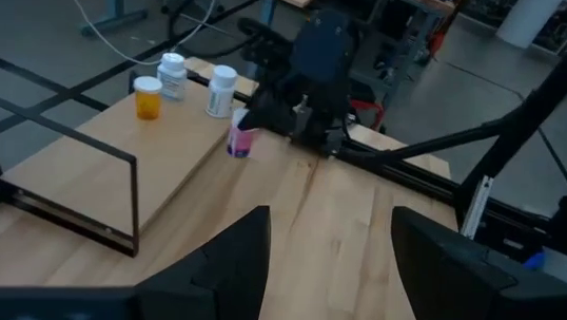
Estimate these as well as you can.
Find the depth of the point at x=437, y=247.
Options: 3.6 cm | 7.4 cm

7.4 cm

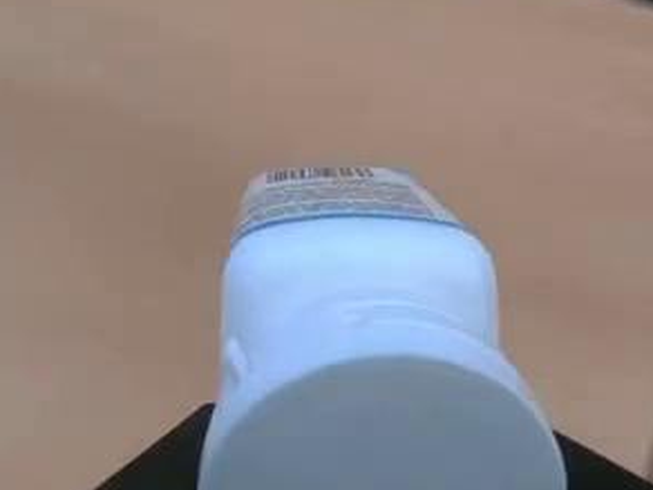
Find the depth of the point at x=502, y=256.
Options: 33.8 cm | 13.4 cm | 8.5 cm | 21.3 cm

21.3 cm

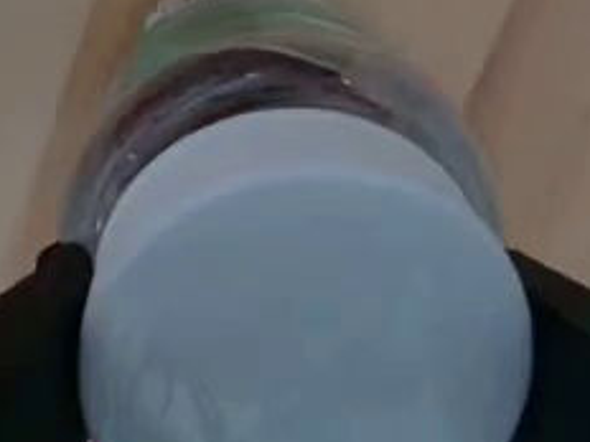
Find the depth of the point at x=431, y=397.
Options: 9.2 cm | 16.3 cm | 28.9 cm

9.2 cm

